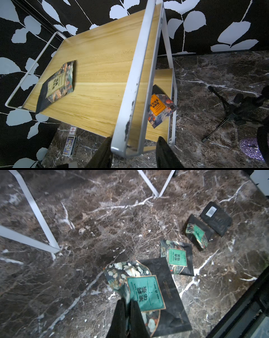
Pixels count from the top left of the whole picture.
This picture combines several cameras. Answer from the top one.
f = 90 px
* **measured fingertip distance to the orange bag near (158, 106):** 17.0 centimeters
